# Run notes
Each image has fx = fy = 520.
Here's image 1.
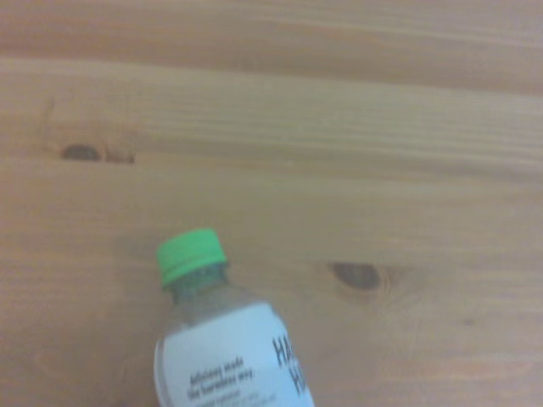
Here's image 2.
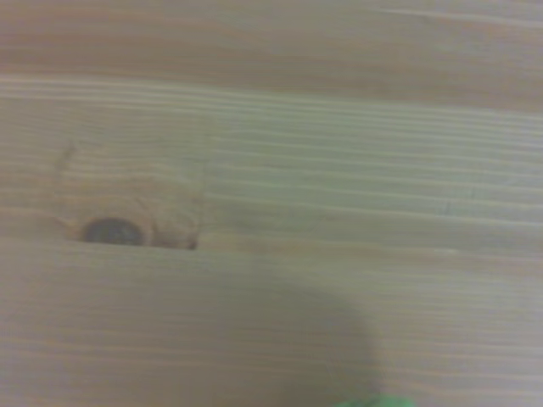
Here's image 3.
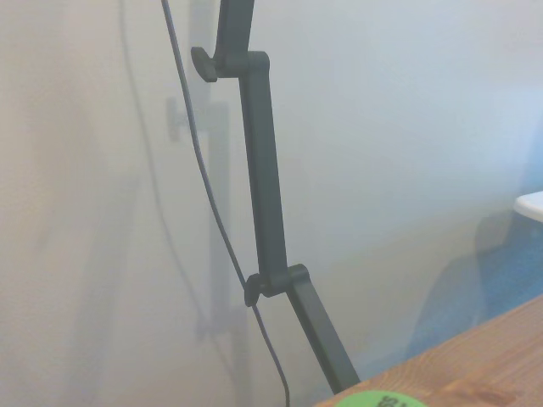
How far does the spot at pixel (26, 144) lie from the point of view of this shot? around 518 mm
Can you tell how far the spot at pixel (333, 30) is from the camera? around 689 mm
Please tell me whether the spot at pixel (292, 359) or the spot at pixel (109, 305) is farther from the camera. the spot at pixel (292, 359)
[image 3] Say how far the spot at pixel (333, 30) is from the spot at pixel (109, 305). around 451 mm
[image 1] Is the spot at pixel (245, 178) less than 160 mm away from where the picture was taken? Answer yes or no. no
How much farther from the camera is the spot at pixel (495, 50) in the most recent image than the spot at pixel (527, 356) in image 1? 642 mm
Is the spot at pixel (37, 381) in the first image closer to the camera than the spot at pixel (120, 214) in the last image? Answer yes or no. yes
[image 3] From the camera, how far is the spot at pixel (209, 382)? around 769 mm
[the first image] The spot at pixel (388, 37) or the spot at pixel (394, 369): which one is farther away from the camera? the spot at pixel (388, 37)
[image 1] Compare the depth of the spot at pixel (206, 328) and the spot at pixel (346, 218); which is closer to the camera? the spot at pixel (206, 328)
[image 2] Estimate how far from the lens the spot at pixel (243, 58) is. around 192 mm
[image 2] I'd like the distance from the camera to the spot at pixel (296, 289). around 176 mm
